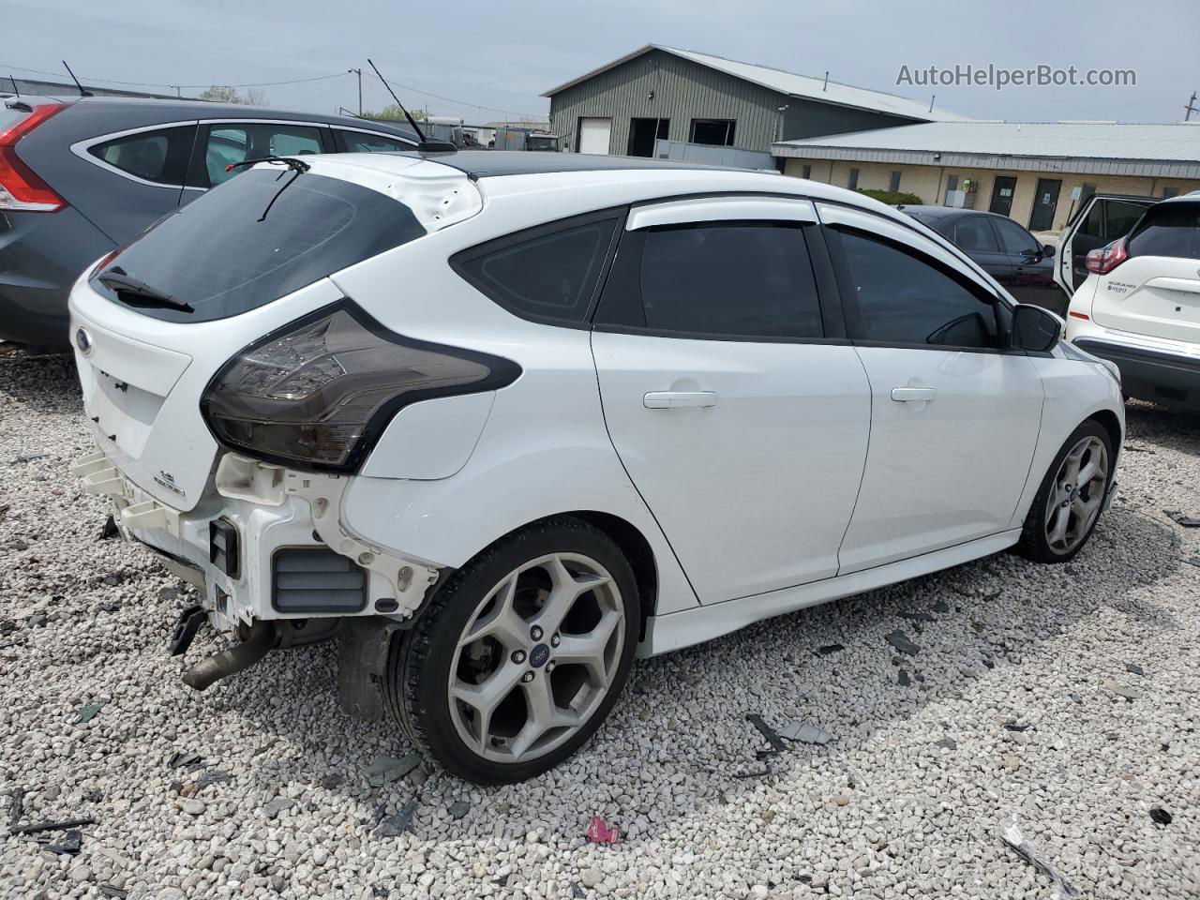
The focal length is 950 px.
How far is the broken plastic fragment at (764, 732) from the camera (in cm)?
314.8
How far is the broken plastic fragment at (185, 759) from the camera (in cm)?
276.8
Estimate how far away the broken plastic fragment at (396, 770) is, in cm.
279.1
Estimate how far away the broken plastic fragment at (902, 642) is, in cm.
382.0
